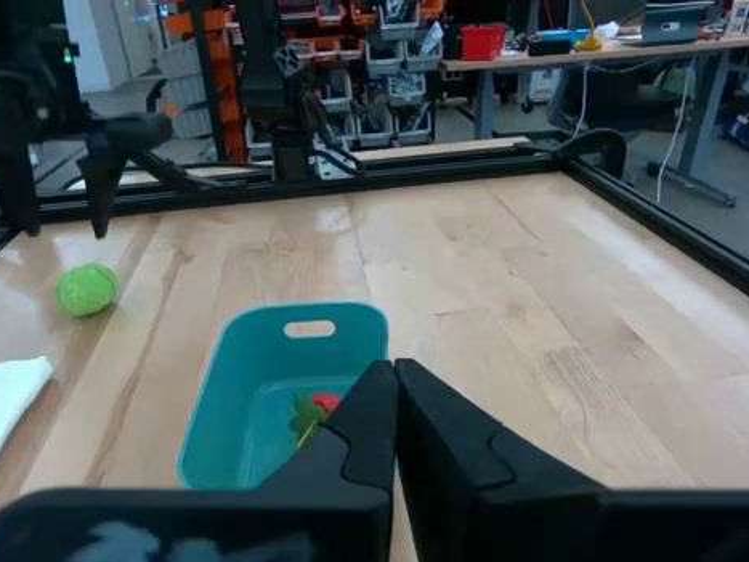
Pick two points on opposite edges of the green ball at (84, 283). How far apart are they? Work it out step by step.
Actual span ≈ 4.4 cm
Edges: (79, 266), (94, 312)
Span in the image = √((94 - 79)² + (312 - 266)²) = 48 px
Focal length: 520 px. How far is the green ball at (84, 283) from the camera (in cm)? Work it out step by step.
Distance = focal length · actual span / span in the image = 520 · 4.4 / 48 = 47.7 cm
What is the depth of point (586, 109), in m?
2.675
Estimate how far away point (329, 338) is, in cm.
35.5
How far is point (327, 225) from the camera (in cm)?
61.8
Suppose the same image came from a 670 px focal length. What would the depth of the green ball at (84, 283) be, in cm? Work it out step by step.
Distance = focal length · actual span / span in the image = 670 · 4.4 / 48 = 61.4 cm
